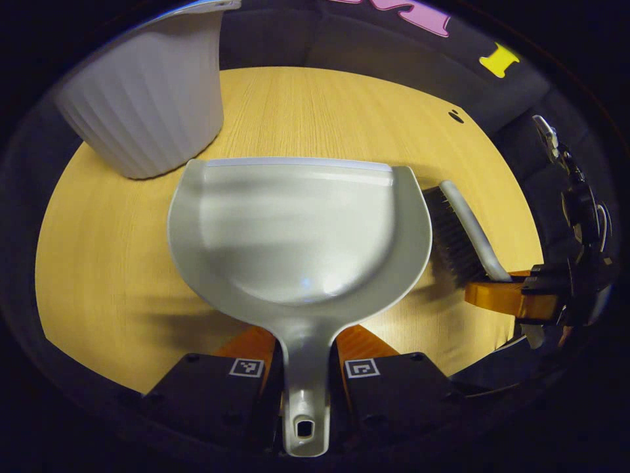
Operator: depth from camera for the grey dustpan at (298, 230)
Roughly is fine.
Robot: Maybe 15 centimeters.
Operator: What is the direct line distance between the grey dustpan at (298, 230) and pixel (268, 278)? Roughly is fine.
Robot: Looks like 4 centimeters.
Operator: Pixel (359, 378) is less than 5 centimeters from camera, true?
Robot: nope
